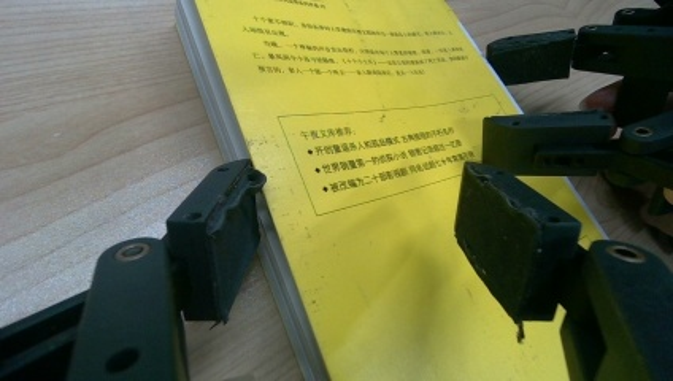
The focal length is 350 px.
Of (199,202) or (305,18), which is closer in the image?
(199,202)

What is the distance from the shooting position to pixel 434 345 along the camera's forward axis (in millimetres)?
100

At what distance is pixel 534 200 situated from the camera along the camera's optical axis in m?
0.073

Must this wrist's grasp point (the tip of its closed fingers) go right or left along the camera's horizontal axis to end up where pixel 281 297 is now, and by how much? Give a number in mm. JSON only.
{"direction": "left", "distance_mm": 26}

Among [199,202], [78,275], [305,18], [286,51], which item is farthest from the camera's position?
[305,18]

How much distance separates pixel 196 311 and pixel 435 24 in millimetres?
175

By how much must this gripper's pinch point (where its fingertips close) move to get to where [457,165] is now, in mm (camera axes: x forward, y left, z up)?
(24, -39, 17)

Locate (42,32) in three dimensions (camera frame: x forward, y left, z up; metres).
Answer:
(0.121, 0.104, 0.056)

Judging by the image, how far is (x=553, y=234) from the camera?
0.065 meters

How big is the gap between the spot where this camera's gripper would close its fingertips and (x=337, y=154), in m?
0.022

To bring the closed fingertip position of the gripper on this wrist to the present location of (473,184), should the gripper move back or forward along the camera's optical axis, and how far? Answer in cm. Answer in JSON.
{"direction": "back", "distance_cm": 2.5}

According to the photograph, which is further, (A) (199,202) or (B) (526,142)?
(B) (526,142)

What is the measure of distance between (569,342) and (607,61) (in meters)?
0.168

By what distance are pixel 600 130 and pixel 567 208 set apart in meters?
0.049

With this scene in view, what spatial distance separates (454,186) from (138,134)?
4.43 inches

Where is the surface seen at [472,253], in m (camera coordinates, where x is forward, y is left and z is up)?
(0.090, -0.036, -0.016)

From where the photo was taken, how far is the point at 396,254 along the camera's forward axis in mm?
109

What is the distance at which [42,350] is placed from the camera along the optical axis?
61mm

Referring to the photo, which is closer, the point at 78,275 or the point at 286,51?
the point at 78,275

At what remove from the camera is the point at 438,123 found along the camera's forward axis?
0.145 m

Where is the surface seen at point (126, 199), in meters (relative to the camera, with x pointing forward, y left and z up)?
(0.107, 0.066, -0.003)

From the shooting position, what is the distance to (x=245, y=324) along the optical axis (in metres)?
0.104

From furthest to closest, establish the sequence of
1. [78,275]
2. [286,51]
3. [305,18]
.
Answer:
[305,18], [286,51], [78,275]

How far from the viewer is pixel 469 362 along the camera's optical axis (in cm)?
9.7

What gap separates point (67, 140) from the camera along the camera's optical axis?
4.29 inches

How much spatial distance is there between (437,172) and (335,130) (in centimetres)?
4.1

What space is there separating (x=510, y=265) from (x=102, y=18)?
6.43 inches
